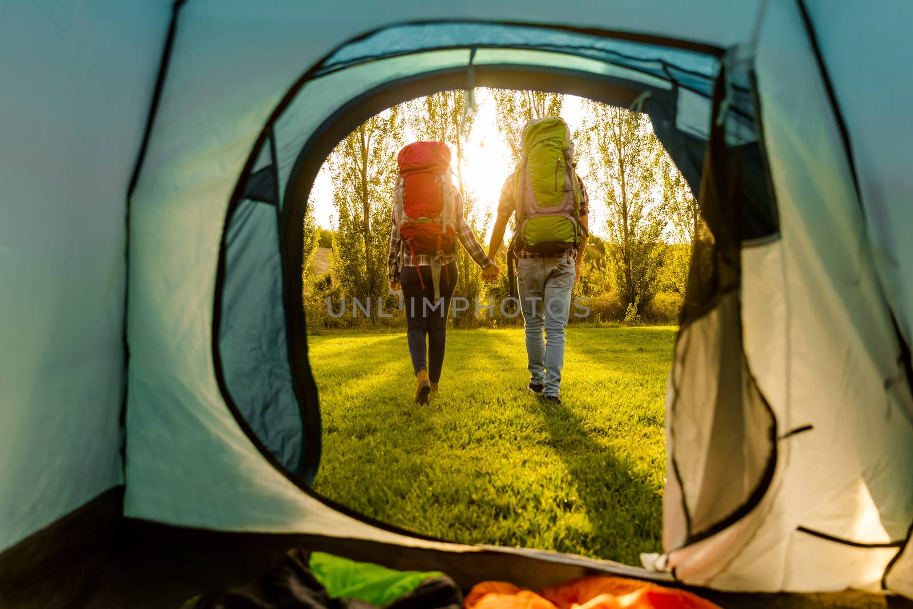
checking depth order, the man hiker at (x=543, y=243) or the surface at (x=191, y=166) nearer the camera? The surface at (x=191, y=166).
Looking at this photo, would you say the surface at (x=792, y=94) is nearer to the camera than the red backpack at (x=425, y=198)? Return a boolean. True
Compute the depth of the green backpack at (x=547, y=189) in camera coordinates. Approximately 3.98 m.
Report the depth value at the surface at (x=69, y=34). Approximately 2.19 m.
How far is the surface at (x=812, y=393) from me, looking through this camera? Approximately 2.06 m.
